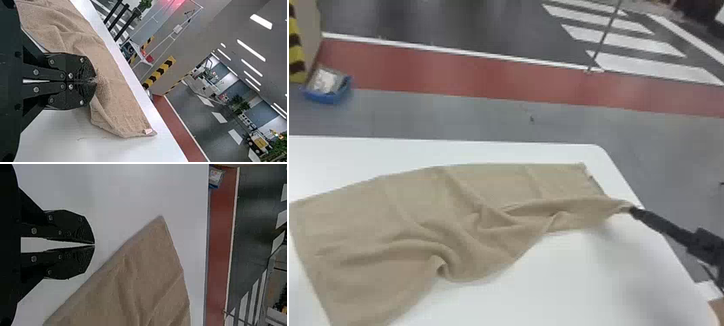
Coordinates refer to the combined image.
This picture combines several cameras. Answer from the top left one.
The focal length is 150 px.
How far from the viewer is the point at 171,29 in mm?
2491

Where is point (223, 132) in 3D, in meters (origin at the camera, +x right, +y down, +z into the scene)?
(2.682, 1.804, 5.017)

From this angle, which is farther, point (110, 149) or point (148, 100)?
point (148, 100)

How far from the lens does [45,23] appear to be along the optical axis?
1.317 ft

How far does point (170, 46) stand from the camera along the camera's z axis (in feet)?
7.865

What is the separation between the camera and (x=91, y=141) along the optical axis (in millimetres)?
265

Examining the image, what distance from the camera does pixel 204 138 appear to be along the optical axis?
3.261 metres

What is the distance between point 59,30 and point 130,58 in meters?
2.450

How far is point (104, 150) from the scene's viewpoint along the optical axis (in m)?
0.270

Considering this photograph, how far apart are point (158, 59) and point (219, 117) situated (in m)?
5.452

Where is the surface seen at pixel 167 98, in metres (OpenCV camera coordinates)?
(0.496, 0.423, 3.353)

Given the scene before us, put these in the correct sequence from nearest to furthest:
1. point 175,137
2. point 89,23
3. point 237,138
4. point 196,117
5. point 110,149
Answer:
point 110,149 → point 89,23 → point 175,137 → point 196,117 → point 237,138

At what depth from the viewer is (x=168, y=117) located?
104.12 inches

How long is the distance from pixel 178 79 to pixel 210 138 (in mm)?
1853

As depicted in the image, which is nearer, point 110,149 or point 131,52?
point 110,149

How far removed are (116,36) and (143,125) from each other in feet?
7.757

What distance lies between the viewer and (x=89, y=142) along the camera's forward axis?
259 mm

